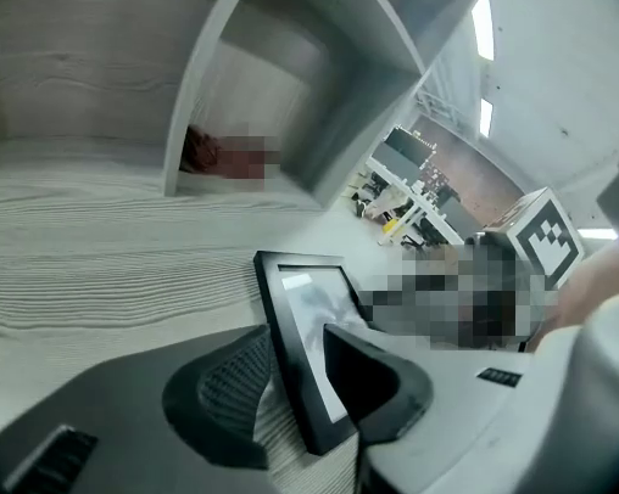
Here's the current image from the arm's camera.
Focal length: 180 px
1. What distance is point (238, 186) from the camera at?
Around 234 mm.
2. What distance is point (304, 213) from the camera at?
Around 281 mm.
3. What distance is point (187, 106) from the camera at?
Around 102 mm.
4. What distance is point (330, 209) from the camera at?
Around 350 mm.
5. What distance is point (325, 400) from the camera at?
Around 104 mm.
